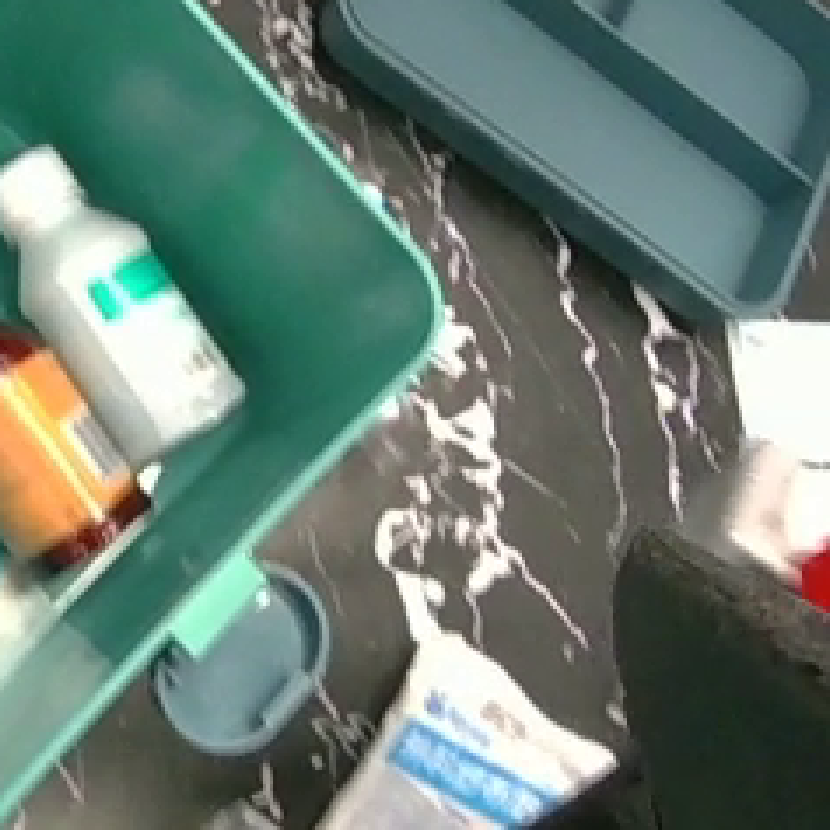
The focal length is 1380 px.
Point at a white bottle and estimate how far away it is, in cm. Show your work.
Pixel: (96, 292)
Edge pixels: (10, 161), (190, 437)
Apparent size = √((190 - 10)² + (437 - 161)²) = 330 px
Real size ≈ 10.1 cm
Distance = focal length · real size / apparent size = 1380 · 10.1 / 330 = 42.2 cm
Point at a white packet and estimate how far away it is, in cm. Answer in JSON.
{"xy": [464, 765], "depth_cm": 45.1}
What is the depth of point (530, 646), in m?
0.490
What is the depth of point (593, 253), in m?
0.537
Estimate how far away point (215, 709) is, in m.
0.332
